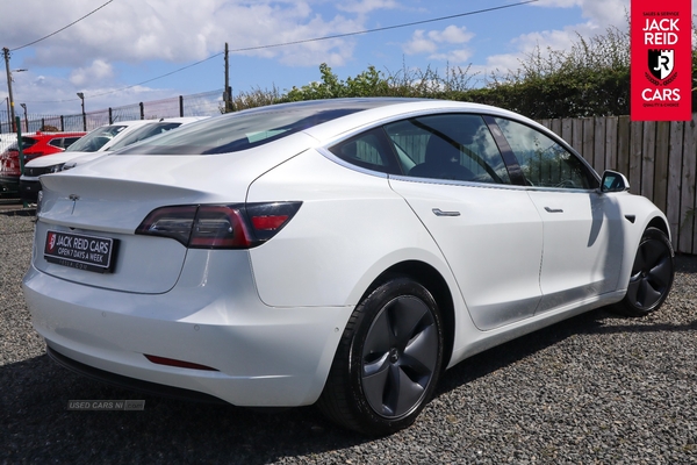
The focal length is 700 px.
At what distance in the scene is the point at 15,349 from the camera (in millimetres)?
4504

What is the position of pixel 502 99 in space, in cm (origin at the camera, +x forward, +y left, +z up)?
(933, -204, 177)

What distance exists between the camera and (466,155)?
3703 mm

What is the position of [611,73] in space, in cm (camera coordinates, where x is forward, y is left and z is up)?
(841, -315, 190)

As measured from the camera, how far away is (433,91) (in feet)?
35.4

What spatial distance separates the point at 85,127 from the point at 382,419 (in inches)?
1235

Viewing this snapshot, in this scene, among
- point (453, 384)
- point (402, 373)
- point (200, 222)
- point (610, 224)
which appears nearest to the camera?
point (200, 222)

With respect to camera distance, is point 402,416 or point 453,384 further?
point 453,384

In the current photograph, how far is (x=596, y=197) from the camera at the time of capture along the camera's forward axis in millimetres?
4531

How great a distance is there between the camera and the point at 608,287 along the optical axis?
181 inches

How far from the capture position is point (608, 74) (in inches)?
332

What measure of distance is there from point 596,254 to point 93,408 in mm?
3069

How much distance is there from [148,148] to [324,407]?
4.83ft

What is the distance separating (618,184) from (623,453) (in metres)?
2.13

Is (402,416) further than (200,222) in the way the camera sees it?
Yes

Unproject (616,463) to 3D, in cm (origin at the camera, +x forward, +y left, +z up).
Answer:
(287, -109, -94)

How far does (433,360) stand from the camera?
327cm

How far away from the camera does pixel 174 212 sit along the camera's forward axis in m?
2.66

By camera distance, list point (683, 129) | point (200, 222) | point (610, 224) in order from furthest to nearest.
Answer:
point (683, 129)
point (610, 224)
point (200, 222)

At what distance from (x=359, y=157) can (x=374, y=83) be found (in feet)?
30.7

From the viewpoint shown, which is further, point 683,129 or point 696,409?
point 683,129

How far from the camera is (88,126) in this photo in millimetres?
31125

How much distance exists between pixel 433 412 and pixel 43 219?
2.05 metres
